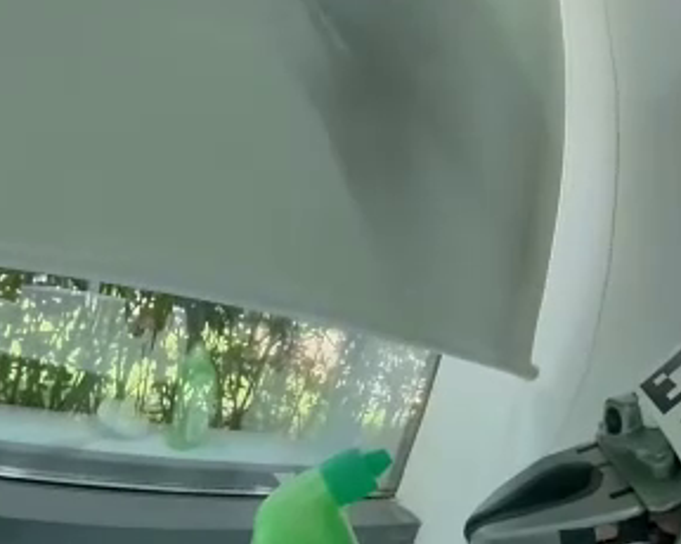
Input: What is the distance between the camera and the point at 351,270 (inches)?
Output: 11.3 inches
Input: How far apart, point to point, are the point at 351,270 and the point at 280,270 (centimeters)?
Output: 5.9 centimeters
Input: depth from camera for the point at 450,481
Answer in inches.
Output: 18.9 inches
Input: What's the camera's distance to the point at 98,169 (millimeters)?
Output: 198 millimeters
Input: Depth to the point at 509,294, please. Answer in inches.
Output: 15.3 inches
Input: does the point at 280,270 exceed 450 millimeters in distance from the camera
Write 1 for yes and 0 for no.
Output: 0
